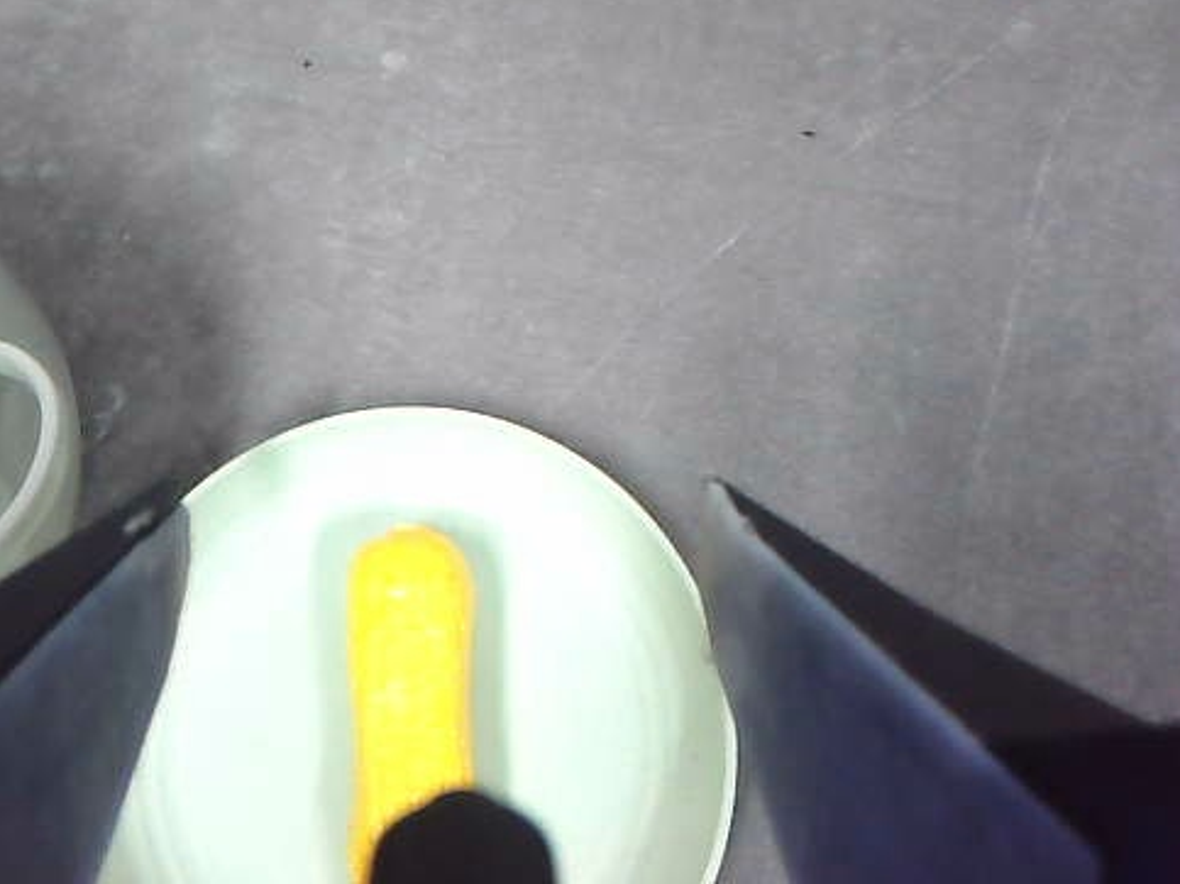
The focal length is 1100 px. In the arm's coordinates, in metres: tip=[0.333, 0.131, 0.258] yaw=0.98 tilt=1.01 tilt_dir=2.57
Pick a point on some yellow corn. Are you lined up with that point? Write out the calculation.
Yellow corn: pixel (411, 584)
Spot straight below the gripper: (456, 866)
Error right in the picture: about -0.014 m
Error up in the picture: about 0.069 m
Picture right, in the arm's axes = (cos(yaw), sin(yaw)) = (cos(0.98), sin(0.98)) = (0.557, 0.830)
Picture up, in the arm's axes = (-sin(yaw), cos(yaw)) = (-0.830, 0.557)
Move = error right * picture right + error up * picture up = -0.014 * (0.557, 0.830) + 0.069 * (-0.830, 0.557) = (-0.065, 0.027) m
New position = tip + move = (0.333, 0.131) + (-0.065, 0.027) = (0.268, 0.158) m
Distance to move = sqrt((-0.065)^2 + 0.027^2) = 0.070 m
Lined up (within 0.02 m)? 0.070 >= 0.02, so no
